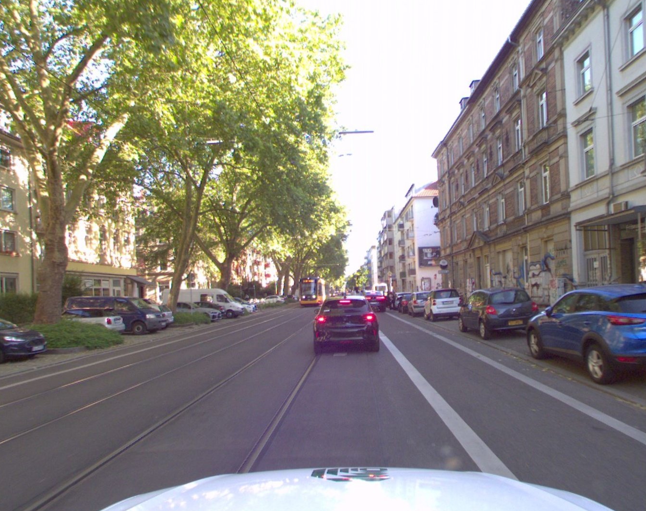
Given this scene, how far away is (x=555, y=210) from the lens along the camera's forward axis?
22005mm

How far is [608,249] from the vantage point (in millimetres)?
17562

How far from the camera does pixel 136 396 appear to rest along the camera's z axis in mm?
7395

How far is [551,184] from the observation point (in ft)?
73.6

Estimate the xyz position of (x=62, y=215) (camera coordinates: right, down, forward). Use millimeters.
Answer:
(-9725, -1398, 18104)

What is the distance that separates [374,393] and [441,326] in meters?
13.0

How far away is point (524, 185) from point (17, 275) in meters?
32.7

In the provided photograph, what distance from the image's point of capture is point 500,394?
21.9 feet

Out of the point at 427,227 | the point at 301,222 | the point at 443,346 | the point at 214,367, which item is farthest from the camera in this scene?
the point at 427,227

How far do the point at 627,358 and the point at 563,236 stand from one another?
16057 millimetres

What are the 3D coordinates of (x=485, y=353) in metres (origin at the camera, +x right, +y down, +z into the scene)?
(3.96, 2.35, 10.93)

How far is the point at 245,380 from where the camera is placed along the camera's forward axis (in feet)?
27.7

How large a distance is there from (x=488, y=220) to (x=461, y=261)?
301 inches

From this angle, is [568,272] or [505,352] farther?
[568,272]

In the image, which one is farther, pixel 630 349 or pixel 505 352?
pixel 505 352

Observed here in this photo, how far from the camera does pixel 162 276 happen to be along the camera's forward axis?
2493 inches

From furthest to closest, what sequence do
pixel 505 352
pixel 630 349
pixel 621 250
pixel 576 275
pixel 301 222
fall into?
pixel 301 222, pixel 576 275, pixel 621 250, pixel 505 352, pixel 630 349

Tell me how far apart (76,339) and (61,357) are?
1.52 meters

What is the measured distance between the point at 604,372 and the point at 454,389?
2.39m

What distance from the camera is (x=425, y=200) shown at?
65.4 metres

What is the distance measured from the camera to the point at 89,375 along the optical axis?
10065 millimetres

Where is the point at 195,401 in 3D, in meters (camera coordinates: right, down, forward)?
(-1.90, 2.16, 6.92)

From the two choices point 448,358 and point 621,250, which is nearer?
point 448,358
